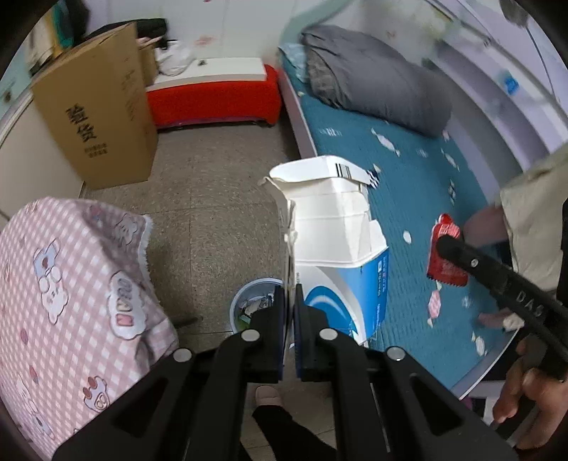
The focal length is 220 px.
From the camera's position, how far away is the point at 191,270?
2.950 ft

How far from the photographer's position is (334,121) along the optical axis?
2.735 feet

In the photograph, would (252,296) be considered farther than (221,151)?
No

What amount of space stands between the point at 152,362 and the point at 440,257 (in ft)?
1.128

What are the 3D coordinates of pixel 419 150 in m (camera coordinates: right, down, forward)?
(0.700, -0.456, 0.924)

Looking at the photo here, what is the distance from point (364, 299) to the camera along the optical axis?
0.119 meters

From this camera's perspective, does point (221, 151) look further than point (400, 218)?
Yes

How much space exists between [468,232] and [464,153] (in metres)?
0.868

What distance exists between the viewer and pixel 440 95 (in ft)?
2.566

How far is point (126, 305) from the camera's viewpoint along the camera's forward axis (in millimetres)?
206

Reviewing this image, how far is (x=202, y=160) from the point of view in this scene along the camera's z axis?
1.134m

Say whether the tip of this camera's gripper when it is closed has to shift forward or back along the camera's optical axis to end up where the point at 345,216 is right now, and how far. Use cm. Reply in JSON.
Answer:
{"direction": "back", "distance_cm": 2.0}

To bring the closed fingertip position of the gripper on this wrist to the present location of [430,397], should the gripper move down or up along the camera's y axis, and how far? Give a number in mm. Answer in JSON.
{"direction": "down", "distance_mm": 18}

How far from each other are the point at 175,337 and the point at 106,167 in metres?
1.069

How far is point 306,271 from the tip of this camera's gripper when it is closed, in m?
0.021

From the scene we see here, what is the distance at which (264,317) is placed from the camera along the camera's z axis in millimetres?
94

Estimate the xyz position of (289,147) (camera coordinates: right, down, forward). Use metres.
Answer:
(0.023, -0.561, 1.293)

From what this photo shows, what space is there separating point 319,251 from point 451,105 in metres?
1.412

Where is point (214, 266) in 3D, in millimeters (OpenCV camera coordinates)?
(-318, 131, 930)

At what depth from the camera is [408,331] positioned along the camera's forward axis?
1.751ft

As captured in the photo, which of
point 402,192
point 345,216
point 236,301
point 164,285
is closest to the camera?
point 345,216

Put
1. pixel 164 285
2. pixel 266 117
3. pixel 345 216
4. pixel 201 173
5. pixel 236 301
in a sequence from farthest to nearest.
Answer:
pixel 266 117 > pixel 201 173 > pixel 164 285 > pixel 236 301 > pixel 345 216

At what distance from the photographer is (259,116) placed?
1211 mm

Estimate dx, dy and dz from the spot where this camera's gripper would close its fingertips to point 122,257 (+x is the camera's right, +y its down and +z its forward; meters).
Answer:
(-0.268, 0.000, 0.154)

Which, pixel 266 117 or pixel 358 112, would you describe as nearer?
pixel 358 112

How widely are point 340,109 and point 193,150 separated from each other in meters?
0.855

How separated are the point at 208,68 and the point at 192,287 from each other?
3.894 ft
